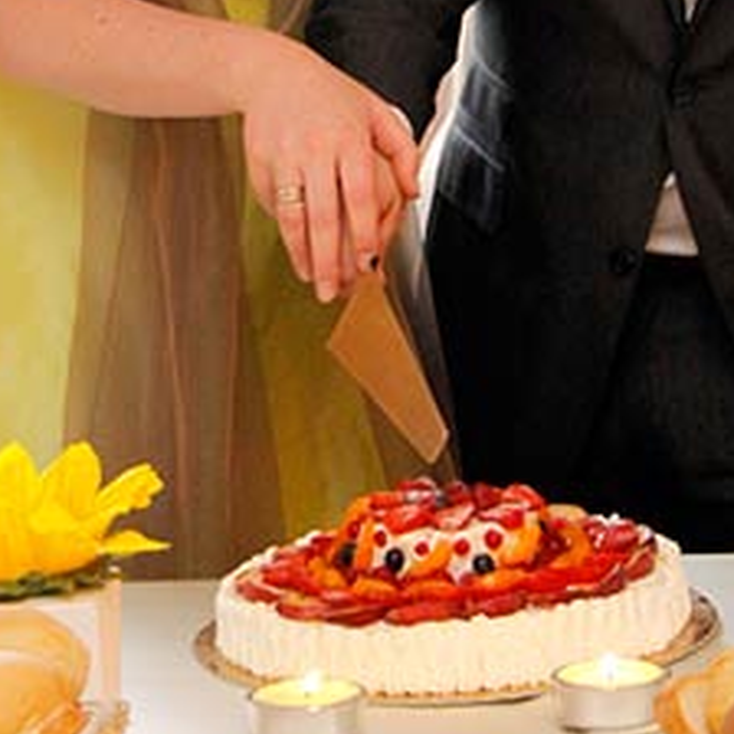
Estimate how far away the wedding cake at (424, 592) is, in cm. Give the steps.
Edges: (215, 595), (693, 592)
Actual size ≈ 28.6 cm
Size in pixels = sqrt((693 - 215)^2 + (595 - 592)^2) = 478 px
Focal length ≈ 2960 px
Depth = focal length * actual size / size in pixels = 2960 * 28.6 / 478 = 177.1 cm
